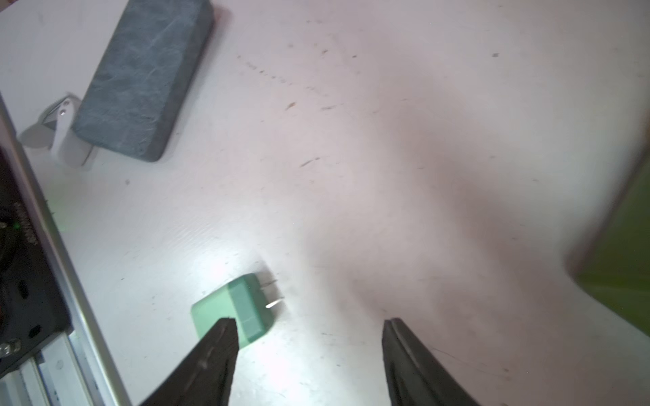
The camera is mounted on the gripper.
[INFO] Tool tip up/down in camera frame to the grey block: up
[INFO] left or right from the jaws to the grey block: left
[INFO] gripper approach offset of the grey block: 0.156 m
